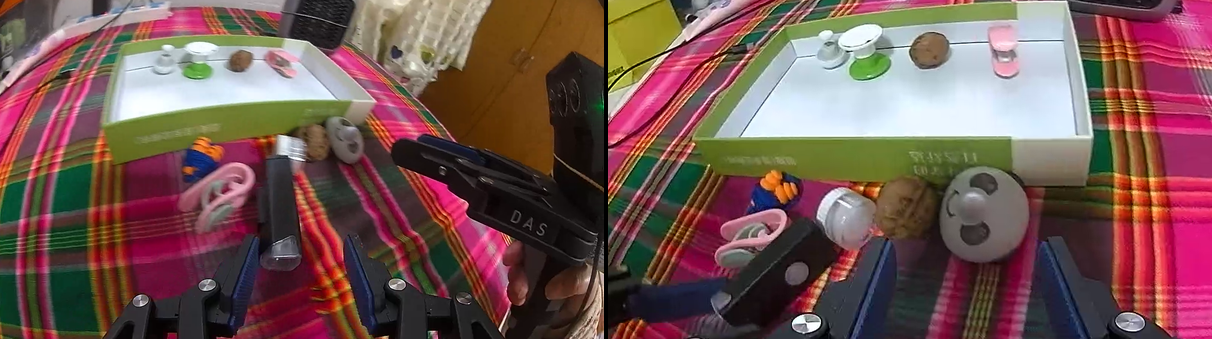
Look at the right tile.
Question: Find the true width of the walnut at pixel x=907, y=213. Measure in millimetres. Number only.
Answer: 28

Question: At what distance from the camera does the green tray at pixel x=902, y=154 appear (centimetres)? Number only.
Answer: 19.4

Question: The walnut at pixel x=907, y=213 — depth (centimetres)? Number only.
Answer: 17.6

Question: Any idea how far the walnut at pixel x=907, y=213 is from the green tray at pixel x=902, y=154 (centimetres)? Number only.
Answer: 3.2

